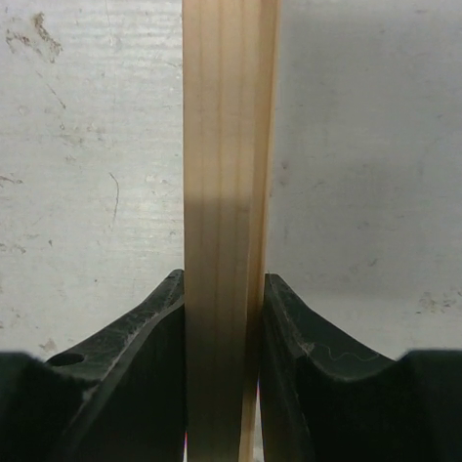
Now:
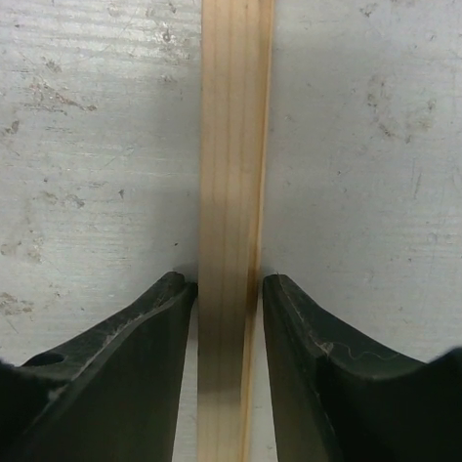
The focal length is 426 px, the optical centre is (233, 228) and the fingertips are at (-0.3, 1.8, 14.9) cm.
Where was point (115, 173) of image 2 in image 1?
[43, 228]
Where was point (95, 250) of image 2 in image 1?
[38, 284]
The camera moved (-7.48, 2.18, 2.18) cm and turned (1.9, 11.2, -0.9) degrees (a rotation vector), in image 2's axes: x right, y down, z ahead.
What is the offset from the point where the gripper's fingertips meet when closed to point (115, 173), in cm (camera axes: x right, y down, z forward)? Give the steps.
Same point in image 1: (43, 228)
Lens distortion: small
With the camera's turn undone = (43, 228) rotated by (-1.9, -11.2, 0.9) degrees = (-68, 239)
Parallax in x = -68 − 115 = -183 px
Pixels from centre = -68 − 233 = -301 px
Depth = (focal length × move right − pixels from centre × move ahead) ÷ parallax = (426 × (-7.48) − (-301) × 2.18) ÷ (-183) = (-3186.48 − (-656.18)) ÷ (-183) = -2530.3 ÷ (-183) = 13.8 cm
Right of the camera = (x − centre x) × depth ÷ focal length = (115 − 233) × 13.8 ÷ 426 = -3.8 cm
Down from the camera = (y − centre y) × depth ÷ focal length = (173 − 228) × 13.8 ÷ 426 = -1.8 cm
From the fingertips = (right, down, depth) − fingertips = (-3.8, -1.8, 13.8) − (-0.3, 1.8, 14.9) = (-3.5, -3.6, -1.1) cm
Between the fingers? no
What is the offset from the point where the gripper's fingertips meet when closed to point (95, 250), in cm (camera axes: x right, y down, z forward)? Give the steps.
Same point in image 1: (38, 284)
Lens distortion: small
With the camera's turn undone = (38, 284) rotated by (-1.9, -11.2, 0.9) degrees = (-77, 302)
Parallax in x = -77 − 95 = -172 px
Pixels from centre = -77 − 233 = -310 px
Depth = (focal length × move right − pixels from centre × move ahead) ÷ parallax = (426 × (-7.48) − (-310) × 2.18) ÷ (-172) = (-3186.48 − (-675.8)) ÷ (-172) = -2510.68 ÷ (-172) = 14.6 cm
Right of the camera = (x − centre x) × depth ÷ focal length = (95 − 233) × 14.6 ÷ 426 = -4.7 cm
Down from the camera = (y − centre y) × depth ÷ focal length = (250 − 228) × 14.6 ÷ 426 = 0.8 cm
From the fingertips = (right, down, depth) − fingertips = (-4.7, 0.8, 14.6) − (-0.3, 1.8, 14.9) = (-4.4, -1.0, -0.3) cm
Between the fingers? maybe
